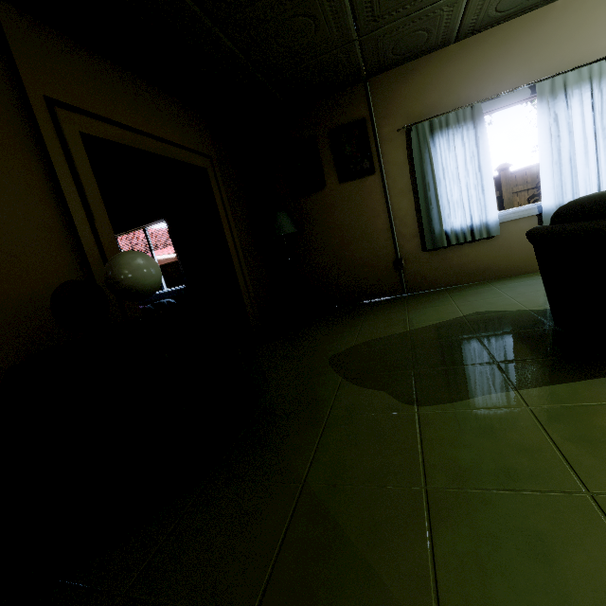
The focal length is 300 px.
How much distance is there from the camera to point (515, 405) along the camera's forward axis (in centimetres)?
148

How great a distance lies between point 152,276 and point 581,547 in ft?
6.76

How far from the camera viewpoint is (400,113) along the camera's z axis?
379 centimetres

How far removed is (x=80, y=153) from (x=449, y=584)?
2903mm

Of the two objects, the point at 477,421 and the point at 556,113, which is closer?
the point at 477,421

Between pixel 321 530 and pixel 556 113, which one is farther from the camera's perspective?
pixel 556 113

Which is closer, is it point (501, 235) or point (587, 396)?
point (587, 396)

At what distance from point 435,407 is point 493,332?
1.12m

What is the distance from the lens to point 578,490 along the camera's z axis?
1.00 metres

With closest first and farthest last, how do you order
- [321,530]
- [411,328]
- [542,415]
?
1. [321,530]
2. [542,415]
3. [411,328]

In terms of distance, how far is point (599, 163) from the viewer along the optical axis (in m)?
3.30

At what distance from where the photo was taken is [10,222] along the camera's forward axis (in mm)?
1663

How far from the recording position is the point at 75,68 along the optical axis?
2135mm

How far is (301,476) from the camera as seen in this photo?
4.47 ft

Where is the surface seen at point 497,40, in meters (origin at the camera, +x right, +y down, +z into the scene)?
(2.15, -2.91, 3.35)

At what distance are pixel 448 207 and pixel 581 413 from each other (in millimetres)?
3082

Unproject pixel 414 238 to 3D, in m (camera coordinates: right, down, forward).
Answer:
(1.50, -0.88, 4.09)

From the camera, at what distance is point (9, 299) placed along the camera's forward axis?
5.25 ft

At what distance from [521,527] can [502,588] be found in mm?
207

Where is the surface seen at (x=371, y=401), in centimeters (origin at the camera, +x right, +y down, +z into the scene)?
(41, 59, 182)

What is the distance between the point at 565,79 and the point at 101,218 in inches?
185

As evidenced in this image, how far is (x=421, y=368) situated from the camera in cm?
207

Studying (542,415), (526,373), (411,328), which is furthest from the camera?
(411,328)
